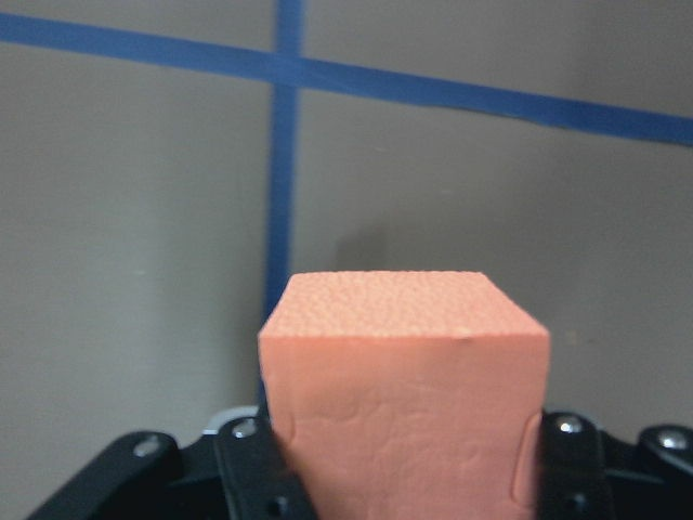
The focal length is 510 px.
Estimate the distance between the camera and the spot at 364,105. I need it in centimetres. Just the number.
17.9

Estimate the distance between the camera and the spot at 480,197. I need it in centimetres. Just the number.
18.3

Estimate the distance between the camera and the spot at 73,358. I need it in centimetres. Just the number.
20.8

